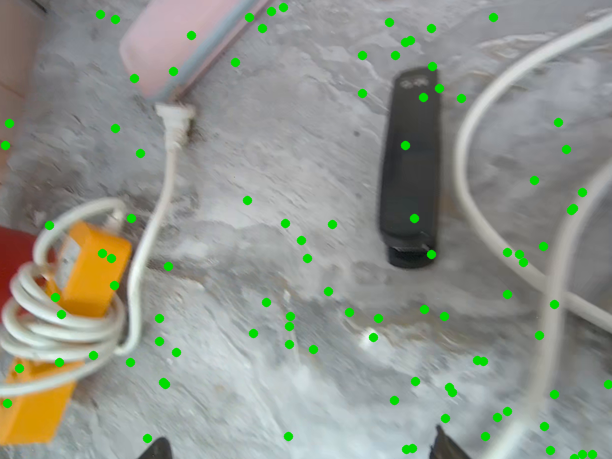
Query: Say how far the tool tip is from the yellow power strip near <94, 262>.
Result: 8.9 inches
